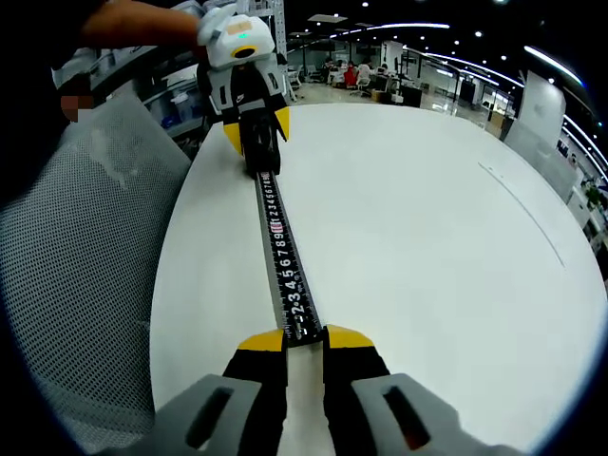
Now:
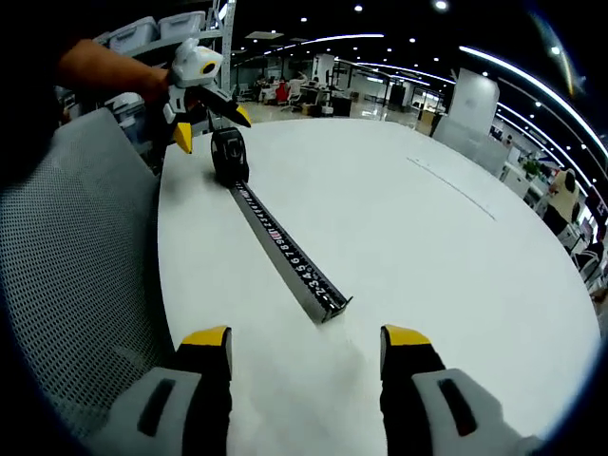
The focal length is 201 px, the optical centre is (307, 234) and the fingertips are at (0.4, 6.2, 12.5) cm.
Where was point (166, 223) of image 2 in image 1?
[179, 219]
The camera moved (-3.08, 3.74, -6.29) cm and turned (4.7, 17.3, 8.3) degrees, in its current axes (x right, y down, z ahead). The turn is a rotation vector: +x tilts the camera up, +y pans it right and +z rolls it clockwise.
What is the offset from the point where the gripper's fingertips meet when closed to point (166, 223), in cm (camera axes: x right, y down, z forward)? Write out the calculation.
Match in image 1: (179, 219)
Lens distortion: noticeable, but triangulation still works here
Corrected for the turn = (179, 219) rotated by (-4.7, -17.3, -8.3) degrees = (69, 263)
Parallax in x = 69 - 166 = -97 px
Pixels from centre = 69 - 307 = -238 px
Depth = (focal length * move right - pixels from centre * move ahead) / parallax = (201 * (-3.08) - (-238) * (-6.29)) / (-97) = (-619.08 - 1497.02) / (-97) = -2116.1 / (-97) = 21.8 cm
Right of the camera ≈ -18.6 cm
Down from the camera ≈ -1.4 cm
Offset = (right, down, depth) - fingertips = (-18.6, -1.4, 21.8) - (0.4, 6.2, 12.5) = (-19.0, -7.6, 9.3) cm
Between the fingers? no
